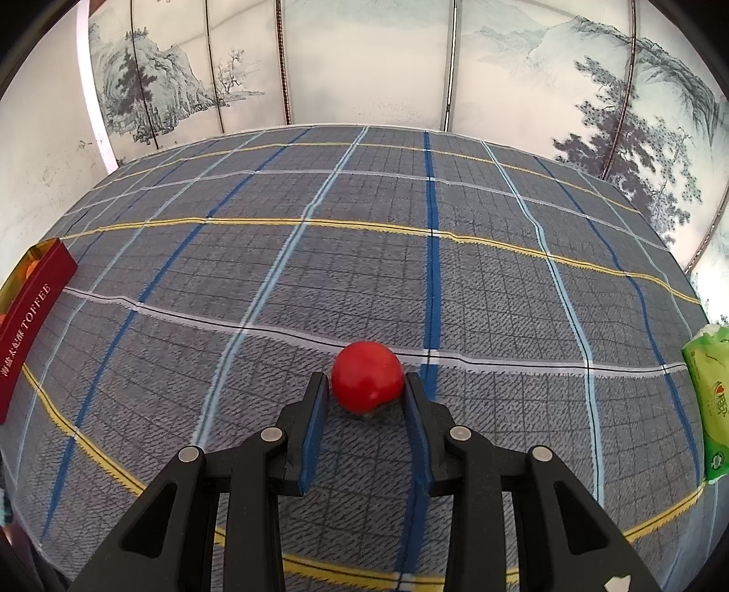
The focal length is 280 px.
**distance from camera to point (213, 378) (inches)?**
5.2 in

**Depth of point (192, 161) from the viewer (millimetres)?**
376 mm

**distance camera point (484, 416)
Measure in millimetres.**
117 mm

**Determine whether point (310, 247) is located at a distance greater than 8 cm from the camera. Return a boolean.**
true

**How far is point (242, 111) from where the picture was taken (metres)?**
0.817 m

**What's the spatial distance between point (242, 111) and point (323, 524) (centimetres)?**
121.2 cm

